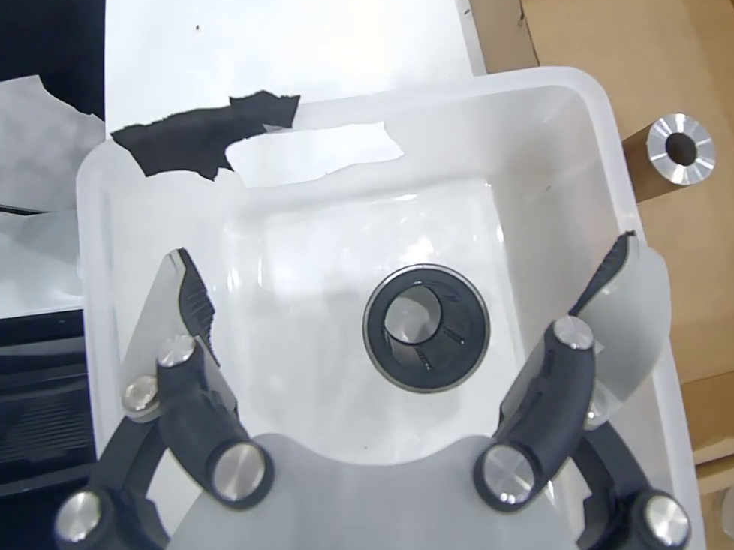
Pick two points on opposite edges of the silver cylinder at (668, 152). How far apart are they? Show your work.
Real size ≈ 3.6 cm
Opposite edges: (658, 119), (680, 187)
Apparent size = √((680 - 658)² + (187 - 119)²) = 71 px
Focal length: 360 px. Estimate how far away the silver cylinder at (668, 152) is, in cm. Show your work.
Distance from the camera = focal length · real size / apparent size = 360 · 3.6 / 71 = 18.3 cm
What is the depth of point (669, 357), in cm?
11.4
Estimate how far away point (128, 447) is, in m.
0.07
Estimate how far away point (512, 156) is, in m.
0.19
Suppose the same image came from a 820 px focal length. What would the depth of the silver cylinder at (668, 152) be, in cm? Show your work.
Distance from the camera = focal length · real size / apparent size = 820 · 3.6 / 71 = 41.6 cm
